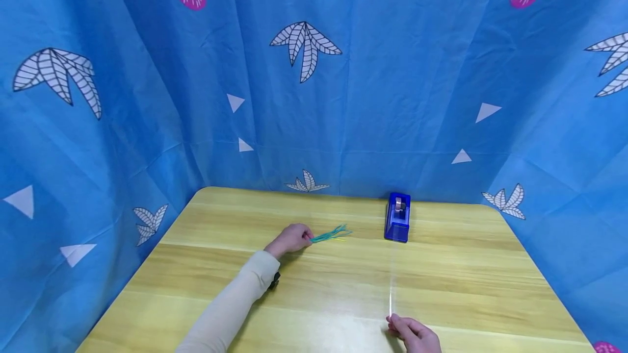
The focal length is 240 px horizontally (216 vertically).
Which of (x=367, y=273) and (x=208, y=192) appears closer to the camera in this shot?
(x=367, y=273)

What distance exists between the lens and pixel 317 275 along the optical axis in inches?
23.11

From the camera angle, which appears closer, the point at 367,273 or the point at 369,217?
the point at 367,273

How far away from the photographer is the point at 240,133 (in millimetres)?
685

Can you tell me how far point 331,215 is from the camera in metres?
0.748

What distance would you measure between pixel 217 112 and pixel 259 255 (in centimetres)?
43.4

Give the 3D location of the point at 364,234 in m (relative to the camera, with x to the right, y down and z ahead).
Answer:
(0.151, 0.184, 0.683)

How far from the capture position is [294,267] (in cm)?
59.9

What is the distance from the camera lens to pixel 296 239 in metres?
0.575

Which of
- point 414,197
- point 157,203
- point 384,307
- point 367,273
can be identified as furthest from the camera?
point 414,197

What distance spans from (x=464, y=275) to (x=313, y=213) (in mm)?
430

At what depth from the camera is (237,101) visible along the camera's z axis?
620 millimetres

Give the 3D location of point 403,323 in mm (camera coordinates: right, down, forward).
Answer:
(171, 306, 446)

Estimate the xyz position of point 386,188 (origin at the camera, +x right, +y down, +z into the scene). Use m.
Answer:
(0.236, 0.043, 0.755)

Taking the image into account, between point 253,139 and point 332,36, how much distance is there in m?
0.350

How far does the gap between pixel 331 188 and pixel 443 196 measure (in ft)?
1.197

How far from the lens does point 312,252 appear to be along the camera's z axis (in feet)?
2.096

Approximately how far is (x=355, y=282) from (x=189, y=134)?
2.117 ft

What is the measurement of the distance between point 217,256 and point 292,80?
543mm

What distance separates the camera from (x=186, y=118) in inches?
26.57

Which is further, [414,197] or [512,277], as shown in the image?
[414,197]

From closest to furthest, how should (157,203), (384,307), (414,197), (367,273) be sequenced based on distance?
(384,307), (367,273), (157,203), (414,197)

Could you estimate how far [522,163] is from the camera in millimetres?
628
